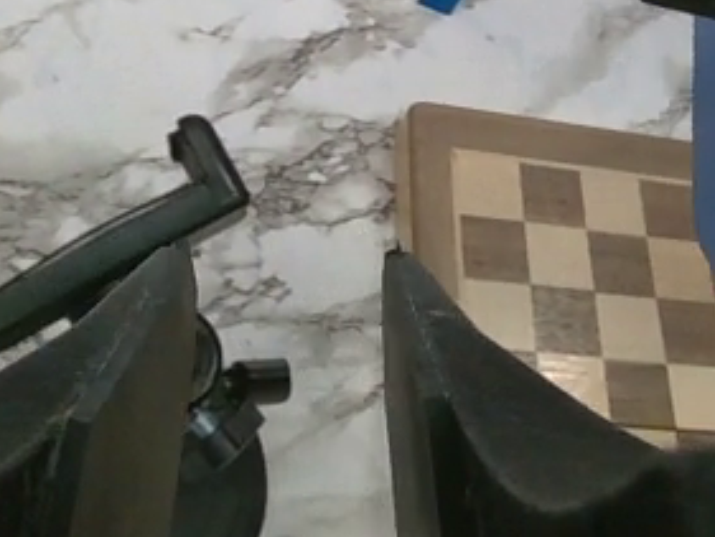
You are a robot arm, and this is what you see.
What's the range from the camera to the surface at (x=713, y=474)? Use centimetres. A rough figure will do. Looks like 4 centimetres.
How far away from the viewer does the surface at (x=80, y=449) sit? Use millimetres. Its depth is about 82 millimetres.
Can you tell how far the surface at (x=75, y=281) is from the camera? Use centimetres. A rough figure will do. Its depth is about 22 centimetres.
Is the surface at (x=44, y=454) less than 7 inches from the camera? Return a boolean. True
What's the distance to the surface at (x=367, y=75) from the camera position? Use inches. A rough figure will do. It's 19 inches away.
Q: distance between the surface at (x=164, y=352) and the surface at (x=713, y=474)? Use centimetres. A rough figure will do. Estimated: 9 centimetres.
